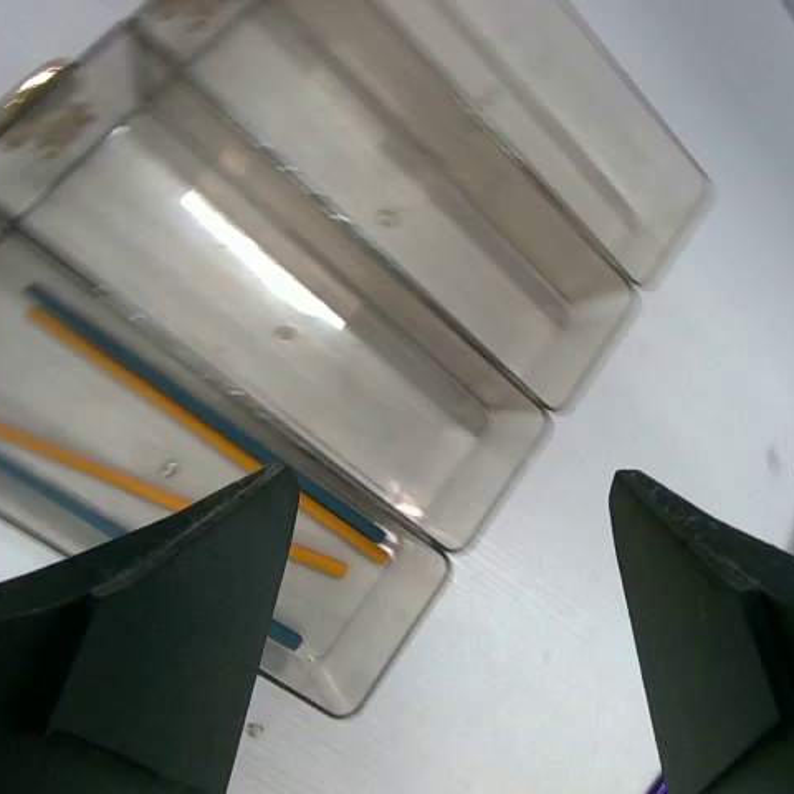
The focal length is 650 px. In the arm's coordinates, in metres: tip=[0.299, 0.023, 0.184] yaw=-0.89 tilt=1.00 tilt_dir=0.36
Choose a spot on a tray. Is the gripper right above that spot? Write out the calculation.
Tray: at (320, 78)
Going straight down, the gripper lands at: (301, 457)
Error right in the picture: about 0.005 m
Error up in the picture: about 0.184 m
Picture right, in the arm's axes = (cos(yaw), sin(yaw)) = (cos(-0.89), sin(-0.89)) = (0.629, -0.777)
Picture up, in the arm's axes = (-sin(yaw), cos(yaw)) = (0.777, 0.629)
Move = error right * picture right + error up * picture up = 0.005 * (0.629, -0.777) + 0.184 * (0.777, 0.629) = (0.146, 0.112) m
Goal = tip + move = (0.299, 0.023) + (0.146, 0.112) = (0.445, 0.135) m
Distance to move = sqrt(0.146^2 + 0.112^2) = 0.184 m
Lined up (within 0.02 m)? 0.184 >= 0.02, so no
